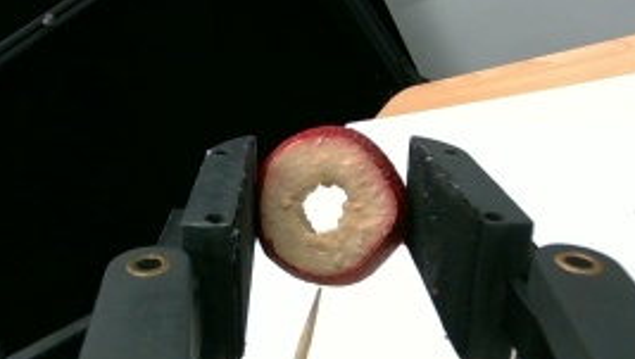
distance from the surface at 533,20 to the surface at 227,307: 164.8 centimeters
closest to lens, the surface at 158,129 or the surface at 486,334: the surface at 486,334
estimated depth of the surface at 60,27: 119.2 centimeters
the surface at 167,184 distance from lens: 137.2 centimeters
camera range to the surface at 533,20: 151.3 centimeters
far object the surface at 227,307 vs the surface at 610,231: the surface at 610,231
est. distance the surface at 610,231 to the surface at 158,129: 123.1 centimeters
